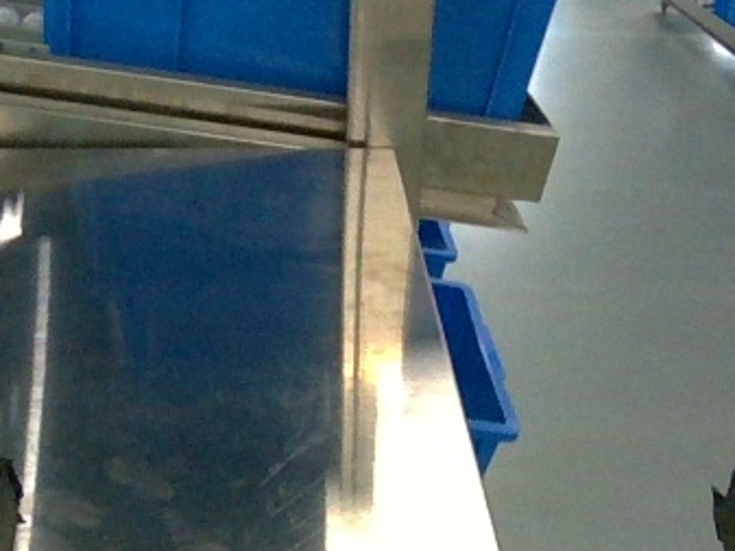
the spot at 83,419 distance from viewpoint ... 42 cm
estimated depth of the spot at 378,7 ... 69 cm
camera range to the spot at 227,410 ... 43 cm
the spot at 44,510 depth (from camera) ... 37 cm
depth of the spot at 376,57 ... 71 cm
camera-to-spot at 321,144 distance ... 76 cm
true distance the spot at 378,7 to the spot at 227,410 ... 39 cm
